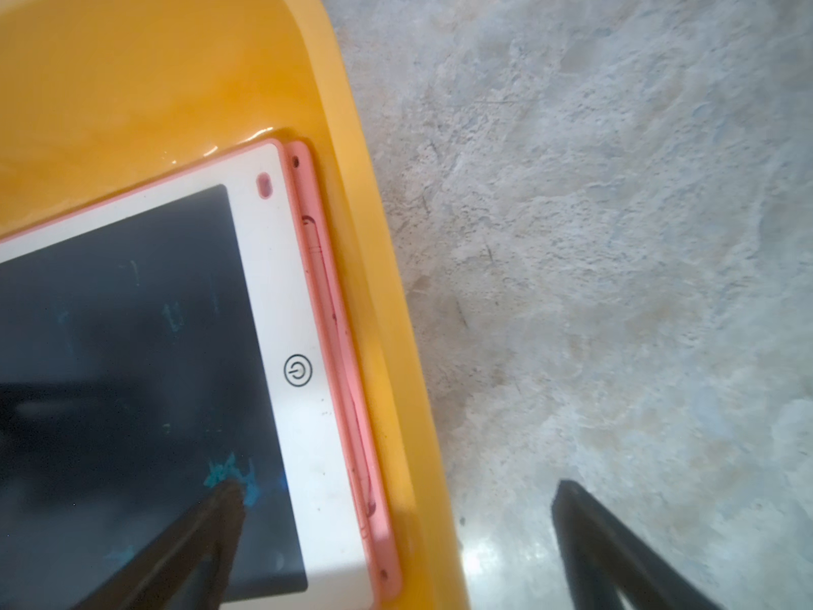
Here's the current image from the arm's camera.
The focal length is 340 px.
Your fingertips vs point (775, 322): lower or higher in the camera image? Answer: lower
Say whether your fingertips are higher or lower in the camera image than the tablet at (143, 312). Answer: lower
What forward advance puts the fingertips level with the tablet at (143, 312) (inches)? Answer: 2.5 inches
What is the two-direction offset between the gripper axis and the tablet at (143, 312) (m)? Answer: 0.109 meters left / 0.022 meters up
